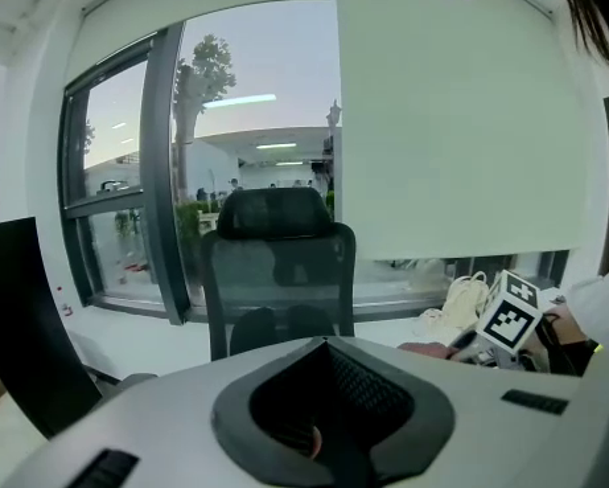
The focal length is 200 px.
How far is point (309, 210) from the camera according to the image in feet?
2.095

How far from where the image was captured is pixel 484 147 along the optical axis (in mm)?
616

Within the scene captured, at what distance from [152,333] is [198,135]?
1006 mm

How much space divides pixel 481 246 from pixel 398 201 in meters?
0.488

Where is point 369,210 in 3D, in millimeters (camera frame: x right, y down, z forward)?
(247, -127, 729)

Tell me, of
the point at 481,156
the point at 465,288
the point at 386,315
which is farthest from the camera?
the point at 386,315

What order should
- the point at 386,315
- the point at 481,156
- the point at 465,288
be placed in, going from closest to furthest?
1. the point at 481,156
2. the point at 465,288
3. the point at 386,315

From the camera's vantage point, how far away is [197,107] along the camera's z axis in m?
0.748

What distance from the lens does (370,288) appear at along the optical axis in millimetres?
1079

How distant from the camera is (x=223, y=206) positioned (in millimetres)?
610

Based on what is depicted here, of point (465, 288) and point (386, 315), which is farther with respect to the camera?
point (386, 315)

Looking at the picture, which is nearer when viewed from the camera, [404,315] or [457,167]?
[457,167]

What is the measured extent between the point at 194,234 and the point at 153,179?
0.327m

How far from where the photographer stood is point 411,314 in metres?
0.926

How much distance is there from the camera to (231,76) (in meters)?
0.686

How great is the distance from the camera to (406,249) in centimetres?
75.1

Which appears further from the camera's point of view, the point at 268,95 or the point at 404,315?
the point at 404,315

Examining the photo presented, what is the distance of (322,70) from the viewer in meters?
0.637

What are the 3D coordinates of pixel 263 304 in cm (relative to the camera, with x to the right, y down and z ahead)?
(-12.8, 18.8, 60.2)

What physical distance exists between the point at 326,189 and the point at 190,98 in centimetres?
76.6

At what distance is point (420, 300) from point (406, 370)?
3.672 feet

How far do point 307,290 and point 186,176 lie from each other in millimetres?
769

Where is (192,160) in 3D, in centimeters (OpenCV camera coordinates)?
(-52.6, -38.1, 83.1)
